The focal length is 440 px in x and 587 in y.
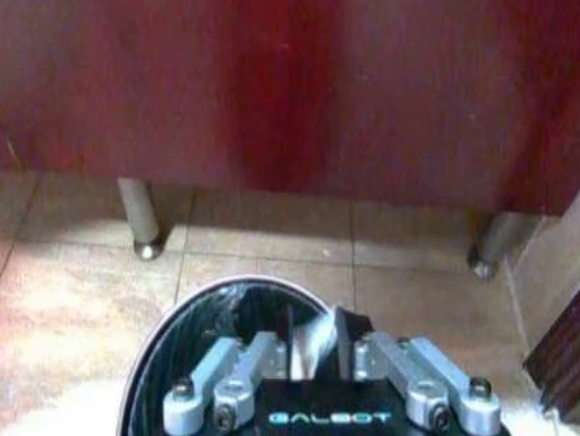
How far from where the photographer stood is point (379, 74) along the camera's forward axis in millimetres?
508

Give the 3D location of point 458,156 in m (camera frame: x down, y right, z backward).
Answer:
(-0.062, 0.223, -0.586)

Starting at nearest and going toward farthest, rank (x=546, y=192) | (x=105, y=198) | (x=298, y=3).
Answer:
(x=298, y=3)
(x=546, y=192)
(x=105, y=198)

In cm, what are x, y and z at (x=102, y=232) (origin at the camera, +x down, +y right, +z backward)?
(2.0, -35.6, -84.4)

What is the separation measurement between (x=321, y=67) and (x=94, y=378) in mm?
514

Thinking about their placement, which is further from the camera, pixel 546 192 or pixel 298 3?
pixel 546 192

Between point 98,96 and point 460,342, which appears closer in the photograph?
point 98,96

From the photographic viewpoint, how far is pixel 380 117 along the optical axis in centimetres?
54.9

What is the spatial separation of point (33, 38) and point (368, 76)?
1.255 feet

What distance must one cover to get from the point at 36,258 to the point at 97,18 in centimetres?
47.1

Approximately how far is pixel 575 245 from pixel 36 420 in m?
0.825

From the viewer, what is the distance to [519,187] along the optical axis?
2.048ft

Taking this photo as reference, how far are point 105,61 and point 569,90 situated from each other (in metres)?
0.547

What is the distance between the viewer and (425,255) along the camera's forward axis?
0.851m

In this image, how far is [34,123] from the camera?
570 millimetres

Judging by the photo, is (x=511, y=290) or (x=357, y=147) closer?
(x=357, y=147)

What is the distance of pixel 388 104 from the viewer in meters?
0.534

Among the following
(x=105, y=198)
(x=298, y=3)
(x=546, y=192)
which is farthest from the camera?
(x=105, y=198)

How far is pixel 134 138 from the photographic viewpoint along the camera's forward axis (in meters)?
0.583

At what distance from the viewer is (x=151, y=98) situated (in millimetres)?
541

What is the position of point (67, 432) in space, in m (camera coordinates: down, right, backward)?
(0.239, -0.332, -0.672)

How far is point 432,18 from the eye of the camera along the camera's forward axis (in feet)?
1.512

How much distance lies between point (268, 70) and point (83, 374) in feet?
1.581
